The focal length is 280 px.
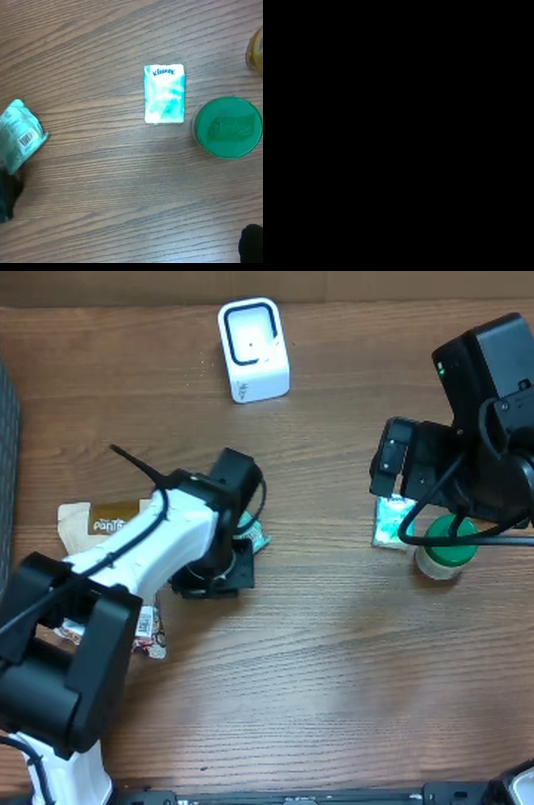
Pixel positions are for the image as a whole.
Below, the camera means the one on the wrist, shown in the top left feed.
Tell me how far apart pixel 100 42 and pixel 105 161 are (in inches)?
6.71

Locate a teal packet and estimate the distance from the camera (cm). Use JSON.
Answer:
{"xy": [18, 136], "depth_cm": 39.6}

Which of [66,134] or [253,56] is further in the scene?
[66,134]

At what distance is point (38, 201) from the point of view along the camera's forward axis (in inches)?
16.42

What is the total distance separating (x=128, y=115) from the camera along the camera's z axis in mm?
391

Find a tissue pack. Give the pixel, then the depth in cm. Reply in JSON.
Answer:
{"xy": [165, 93], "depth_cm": 35.5}

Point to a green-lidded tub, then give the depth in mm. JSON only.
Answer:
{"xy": [227, 127], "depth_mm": 292}

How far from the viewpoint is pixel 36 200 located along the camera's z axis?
0.42 metres

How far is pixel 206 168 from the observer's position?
380 mm

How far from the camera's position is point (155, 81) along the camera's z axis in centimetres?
35.7

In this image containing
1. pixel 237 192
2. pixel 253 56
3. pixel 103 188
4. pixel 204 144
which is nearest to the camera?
pixel 204 144

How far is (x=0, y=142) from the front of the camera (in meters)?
0.40

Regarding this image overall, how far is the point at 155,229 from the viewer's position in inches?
15.48

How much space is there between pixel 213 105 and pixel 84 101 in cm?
18.8

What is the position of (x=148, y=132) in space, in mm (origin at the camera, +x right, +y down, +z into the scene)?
(23, 1, 388)

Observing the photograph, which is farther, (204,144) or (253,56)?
(253,56)

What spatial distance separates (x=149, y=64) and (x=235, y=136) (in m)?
0.16

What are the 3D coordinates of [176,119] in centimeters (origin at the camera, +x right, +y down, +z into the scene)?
(5.6, -1.5, 35.5)

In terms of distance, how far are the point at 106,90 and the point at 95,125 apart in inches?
2.05

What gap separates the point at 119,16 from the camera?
0.39 metres
